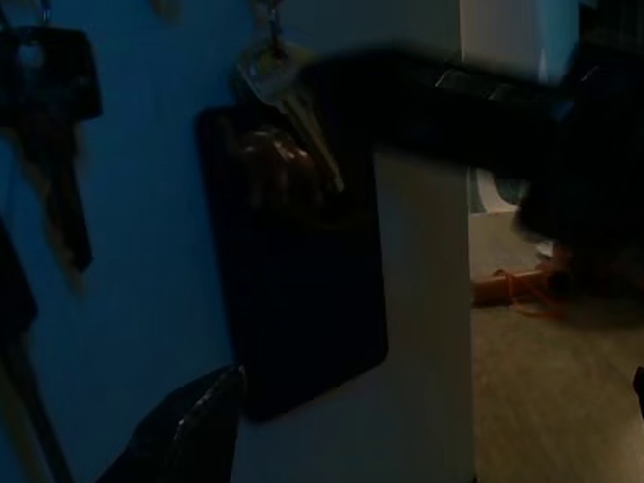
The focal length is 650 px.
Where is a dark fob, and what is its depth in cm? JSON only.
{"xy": [36, 82], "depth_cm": 13.9}
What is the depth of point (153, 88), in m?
0.177
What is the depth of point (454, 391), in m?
0.384
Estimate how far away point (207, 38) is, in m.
0.191
